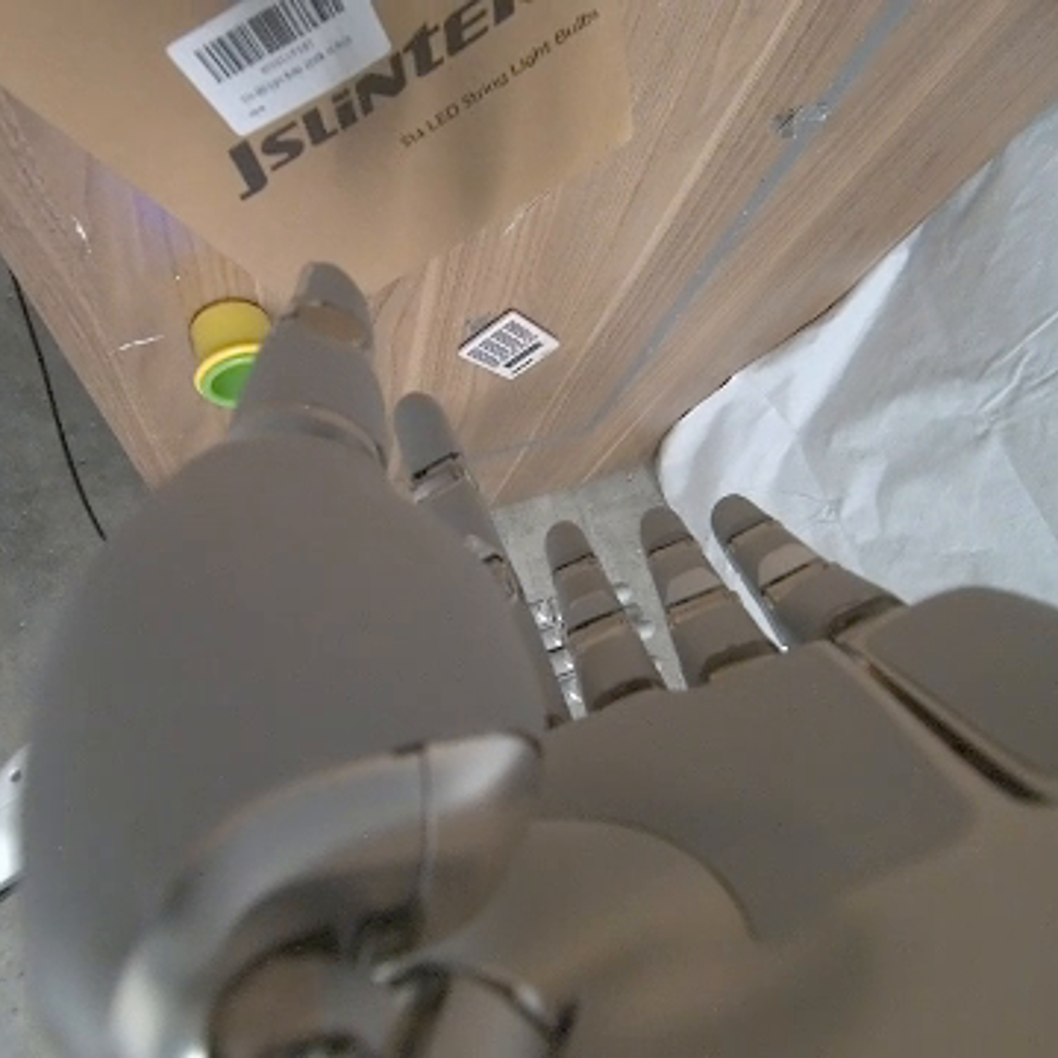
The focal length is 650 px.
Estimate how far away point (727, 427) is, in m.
0.89
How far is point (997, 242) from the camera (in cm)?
58.4
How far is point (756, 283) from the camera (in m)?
0.62
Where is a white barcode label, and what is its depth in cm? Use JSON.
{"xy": [277, 45], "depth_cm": 16.5}
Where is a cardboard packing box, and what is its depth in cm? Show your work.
Pixel: (424, 133)
Opposite edges: (72, 141), (624, 141)
Apparent size = 624 - 72 = 552 px
True size ≈ 18.0 cm
Depth = focal length × true size / apparent size = 650 × 18.0 / 552 = 21.2 cm
